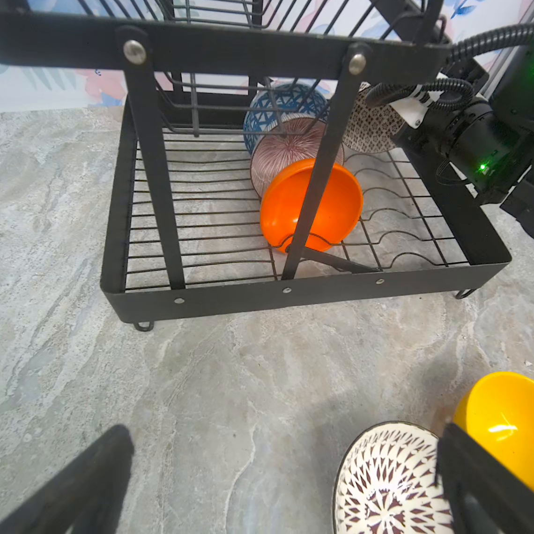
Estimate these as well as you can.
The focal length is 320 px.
[request] Toward the dish rack at column 206, row 37: must the yellow bowl at column 512, row 415 shift left or right in the frame?
[reply] left
[request] Which side is the blue bowl at column 303, row 101 on compared to the dish rack at column 206, row 37 in the image, right or left?
[reply] right
[request] Would the fingertips end up short of the dish rack at column 206, row 37 if the gripper moved forward exactly 5.9 centimeters? Write 1 for yes and 0 for no.
[reply] 1
[request] Look at the yellow bowl at column 512, row 415. Is the dish rack at column 206, row 37 closer to the camera than that, or farther?
[reply] closer
[request] The yellow bowl at column 512, row 415 doesn't move. Which direction in the frame, up or down, does the blue bowl at column 303, row 101 have to travel to reach it?
[reply] down
[request] As the frame is displayed, does the dish rack at column 206, row 37 sit down or up from the yellow bowl at column 512, row 415?
[reply] up
[request] In comparison to the blue bowl at column 303, row 101, how is the dish rack at column 206, row 37 placed relative to the camera: closer or farther?
[reply] closer
